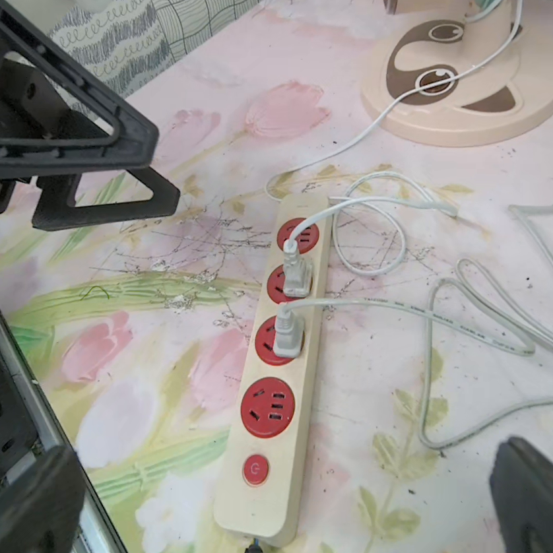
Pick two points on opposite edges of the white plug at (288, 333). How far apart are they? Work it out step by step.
Actual span ≈ 3.3 cm
Edges: (287, 358), (290, 309)
Apparent span = √((290 - 287)² + (358 - 309)²) = 49 px
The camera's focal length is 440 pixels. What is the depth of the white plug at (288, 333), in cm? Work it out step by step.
Distance from the camera = focal length · actual span / apparent span = 440 · 3.3 / 49 = 29.6 cm
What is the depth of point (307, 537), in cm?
26.9
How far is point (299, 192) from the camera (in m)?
0.459
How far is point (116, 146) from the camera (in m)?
0.162
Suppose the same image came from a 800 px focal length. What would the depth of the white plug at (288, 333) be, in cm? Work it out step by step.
Distance from the camera = focal length · actual span / apparent span = 800 · 3.3 / 49 = 53.9 cm
